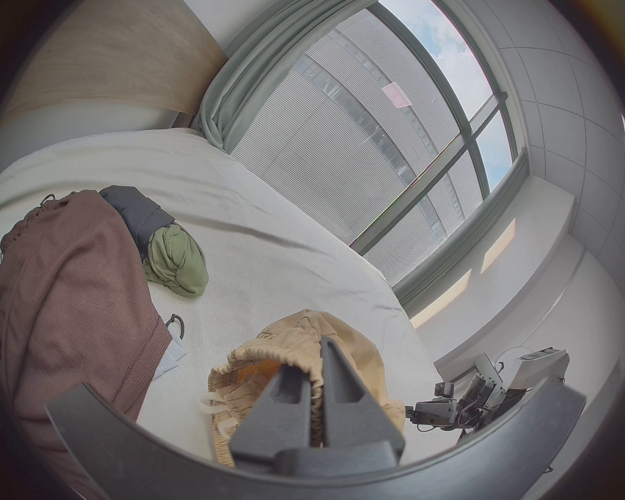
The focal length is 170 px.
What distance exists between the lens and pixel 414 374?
1.769ft

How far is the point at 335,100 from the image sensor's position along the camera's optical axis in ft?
3.003

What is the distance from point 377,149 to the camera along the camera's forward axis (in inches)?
45.05

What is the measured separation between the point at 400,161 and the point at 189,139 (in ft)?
4.869

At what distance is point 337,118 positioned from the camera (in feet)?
3.242

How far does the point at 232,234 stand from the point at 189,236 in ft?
0.484

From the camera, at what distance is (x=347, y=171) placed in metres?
1.215

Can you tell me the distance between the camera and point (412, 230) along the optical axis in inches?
58.03

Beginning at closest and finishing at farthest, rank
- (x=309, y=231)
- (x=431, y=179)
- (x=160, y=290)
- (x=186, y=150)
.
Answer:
(x=160, y=290) → (x=186, y=150) → (x=309, y=231) → (x=431, y=179)

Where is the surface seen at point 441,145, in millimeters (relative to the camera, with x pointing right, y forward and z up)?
(1197, 1157, 962)

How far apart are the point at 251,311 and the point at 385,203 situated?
1.461 m

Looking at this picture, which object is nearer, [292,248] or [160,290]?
[160,290]

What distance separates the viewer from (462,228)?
1428 millimetres

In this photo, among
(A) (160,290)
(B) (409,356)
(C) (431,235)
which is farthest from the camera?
(C) (431,235)

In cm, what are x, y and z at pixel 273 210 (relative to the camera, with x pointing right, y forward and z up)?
(-17.7, 76.3, 18.5)

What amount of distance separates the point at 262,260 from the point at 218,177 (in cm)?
43.0

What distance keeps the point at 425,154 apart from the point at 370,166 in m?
0.573

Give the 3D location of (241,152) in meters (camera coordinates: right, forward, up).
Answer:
(-0.485, 1.011, 0.669)

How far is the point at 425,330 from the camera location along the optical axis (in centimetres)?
162.1

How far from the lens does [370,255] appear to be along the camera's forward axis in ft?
5.057

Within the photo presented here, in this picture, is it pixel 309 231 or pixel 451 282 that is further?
pixel 451 282

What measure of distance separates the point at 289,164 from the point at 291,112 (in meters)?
0.361

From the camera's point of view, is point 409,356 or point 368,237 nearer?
point 409,356
